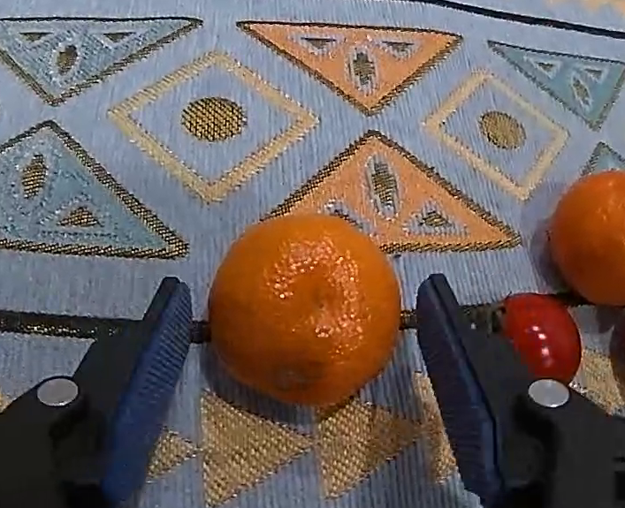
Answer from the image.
Who's closer to the camera, the red cherry tomato at pixel column 545, row 336 or the surface at column 510, row 170?
Answer:
The red cherry tomato at pixel column 545, row 336 is closer.
Who's closer to the camera, the surface at column 552, row 435 or the surface at column 184, row 13?
Answer:
The surface at column 552, row 435 is closer.
Who's closer to the camera, the patterned tablecloth at pixel column 37, row 137 or the surface at column 318, row 326?
Answer:
The surface at column 318, row 326 is closer.
Who's closer to the camera, the surface at column 82, row 347 or the surface at column 125, row 75?
Answer:
The surface at column 82, row 347 is closer.
Need depth of the surface at column 388, row 239 from the camera.
Answer:
I'd estimate 0.153 m.
